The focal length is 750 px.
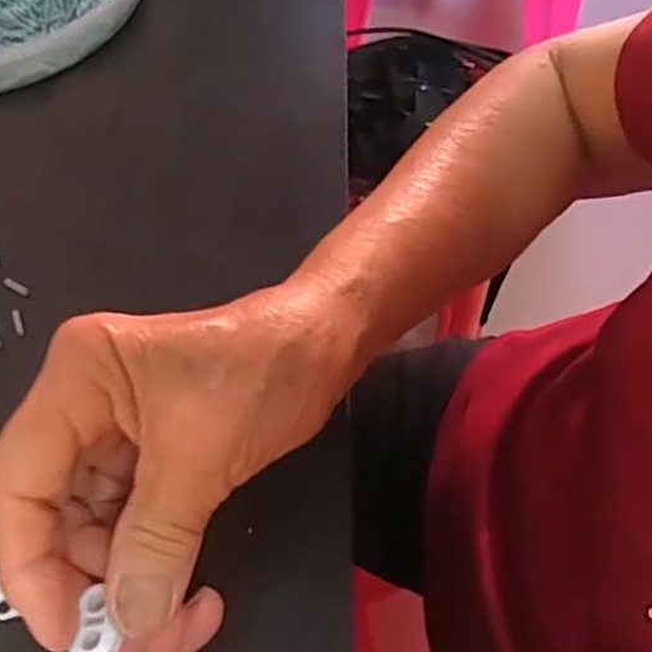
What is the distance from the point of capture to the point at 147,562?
0.680 ft

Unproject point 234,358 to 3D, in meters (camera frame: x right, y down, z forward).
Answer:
(-0.026, 0.008, 0.206)

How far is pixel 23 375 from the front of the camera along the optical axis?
0.31 metres

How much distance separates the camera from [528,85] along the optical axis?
0.32m

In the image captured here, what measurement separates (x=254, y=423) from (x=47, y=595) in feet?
0.23

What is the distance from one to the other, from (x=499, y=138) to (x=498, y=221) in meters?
0.03

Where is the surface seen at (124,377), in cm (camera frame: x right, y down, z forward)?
(-5.5, 1.3, 20.2)

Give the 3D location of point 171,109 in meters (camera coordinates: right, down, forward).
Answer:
(-0.088, -0.122, 0.411)

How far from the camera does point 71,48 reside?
384 millimetres

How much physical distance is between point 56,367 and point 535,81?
0.757ft

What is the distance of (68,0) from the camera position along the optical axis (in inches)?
15.76

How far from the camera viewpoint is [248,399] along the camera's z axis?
0.20m

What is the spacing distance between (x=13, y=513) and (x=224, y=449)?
0.06 meters

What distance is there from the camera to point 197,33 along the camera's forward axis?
0.42 metres

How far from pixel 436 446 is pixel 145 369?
332 mm

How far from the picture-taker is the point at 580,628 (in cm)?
30.2

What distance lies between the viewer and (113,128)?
1.301ft

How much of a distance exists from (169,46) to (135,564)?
1.005 ft
